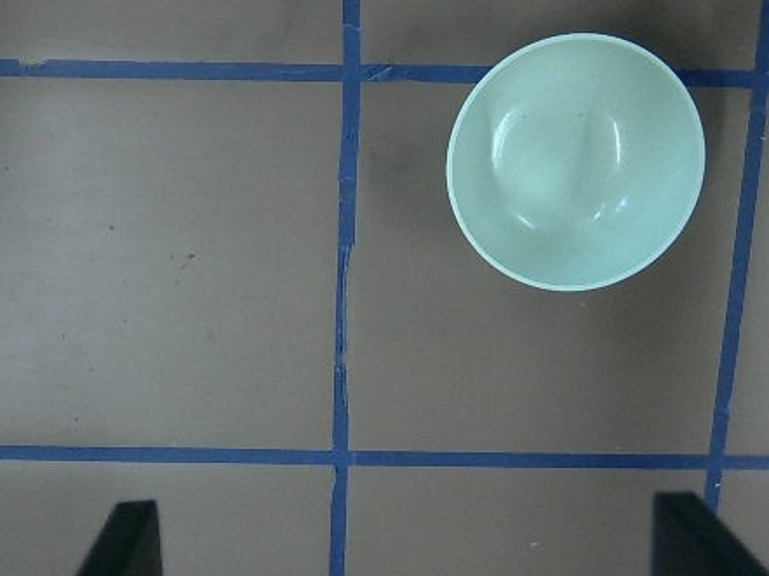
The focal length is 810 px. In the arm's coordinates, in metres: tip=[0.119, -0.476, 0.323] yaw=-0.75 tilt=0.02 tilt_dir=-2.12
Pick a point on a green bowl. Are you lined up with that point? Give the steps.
Green bowl: pixel (576, 162)
Spot straight below the gripper: (360, 249)
Offset right in the picture ≈ 0.127 m
Offset up in the picture ≈ 0.050 m
Picture right, in the arm's axes = (cos(yaw), sin(yaw)) = (cos(-0.75), sin(-0.75)) = (0.732, -0.682)
Picture up, in the arm's axes = (-sin(yaw), cos(yaw)) = (0.682, 0.732)
Move = offset right · picture right + offset up · picture up = 0.127 · (0.732, -0.682) + 0.050 · (0.682, 0.732) = (0.127, -0.050) m
Target = tip + move = (0.119, -0.476) + (0.127, -0.050) = (0.246, -0.526) m
Length of the move = √(0.127² + (-0.050)²) = 0.136 m
Lined up (within 0.02 m)? 0.136 ≥ 0.02, so no
